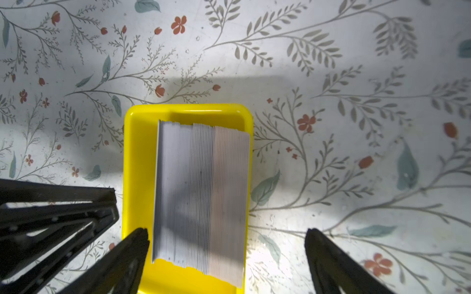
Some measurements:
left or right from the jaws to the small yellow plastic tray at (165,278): left
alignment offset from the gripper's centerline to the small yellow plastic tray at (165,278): 0.048 m left and 0.054 m down
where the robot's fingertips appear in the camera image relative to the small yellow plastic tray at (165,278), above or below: above
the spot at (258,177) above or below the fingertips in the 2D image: above
